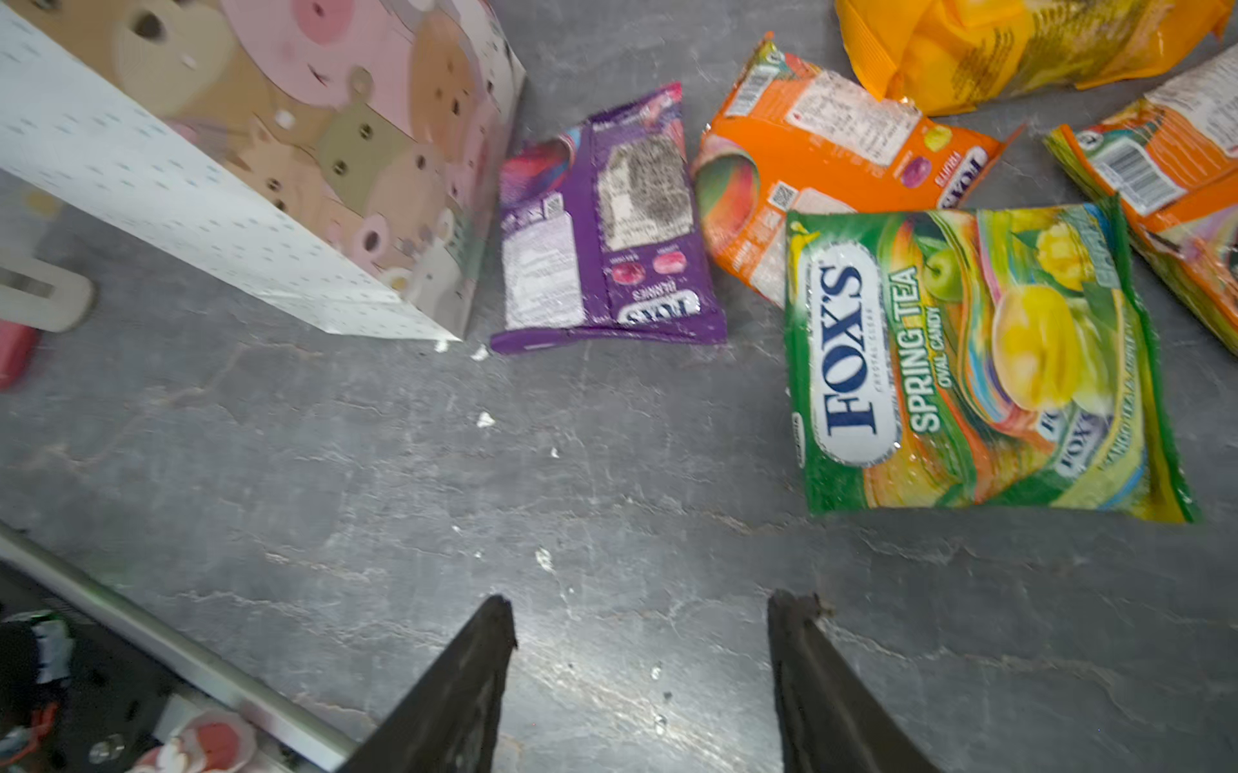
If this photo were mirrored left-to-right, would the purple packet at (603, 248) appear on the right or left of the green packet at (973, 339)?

right

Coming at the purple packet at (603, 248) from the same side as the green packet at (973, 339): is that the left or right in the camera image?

right

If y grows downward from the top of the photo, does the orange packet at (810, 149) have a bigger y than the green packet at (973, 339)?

no

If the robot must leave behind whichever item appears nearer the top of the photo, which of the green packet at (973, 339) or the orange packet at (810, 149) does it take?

the green packet

